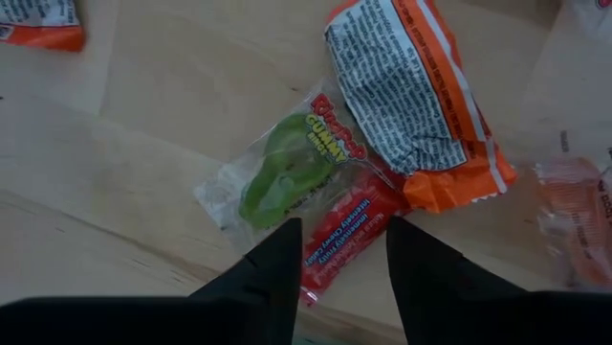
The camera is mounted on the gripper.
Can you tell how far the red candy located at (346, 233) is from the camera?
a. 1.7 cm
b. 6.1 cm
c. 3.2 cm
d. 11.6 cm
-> d
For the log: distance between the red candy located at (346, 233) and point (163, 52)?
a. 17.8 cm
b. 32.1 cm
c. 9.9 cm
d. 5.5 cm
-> c
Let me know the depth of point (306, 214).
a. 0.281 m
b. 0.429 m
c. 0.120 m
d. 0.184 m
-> c
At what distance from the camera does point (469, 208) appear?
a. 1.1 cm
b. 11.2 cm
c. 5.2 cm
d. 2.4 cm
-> b
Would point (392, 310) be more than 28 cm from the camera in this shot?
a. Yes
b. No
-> b
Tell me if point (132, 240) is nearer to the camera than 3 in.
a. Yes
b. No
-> b
